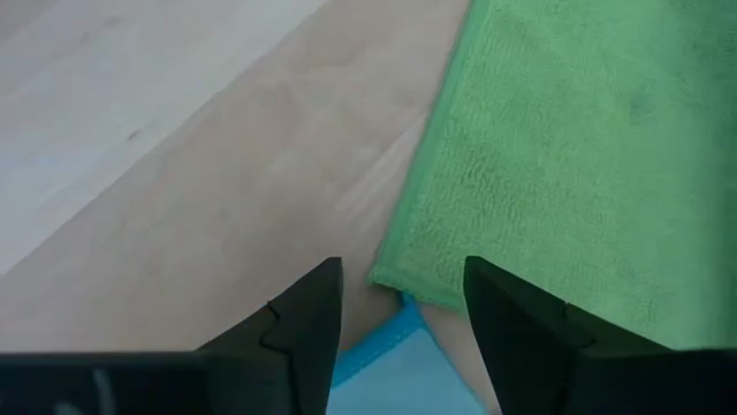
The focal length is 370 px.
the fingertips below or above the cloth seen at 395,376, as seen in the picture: above
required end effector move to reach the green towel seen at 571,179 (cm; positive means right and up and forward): [6.1, 2.1, 3.1]
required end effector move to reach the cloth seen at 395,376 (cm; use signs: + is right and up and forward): [-0.3, -2.3, -1.5]
